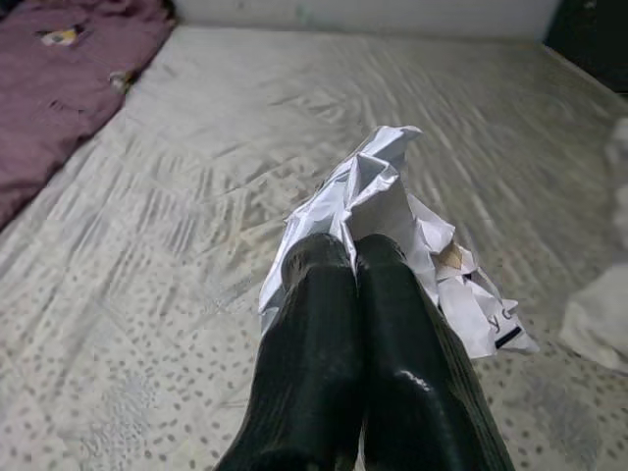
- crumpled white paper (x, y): (x=392, y=217)
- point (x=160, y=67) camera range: 996 mm
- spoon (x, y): spoon not visible
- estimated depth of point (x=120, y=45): 1001 mm
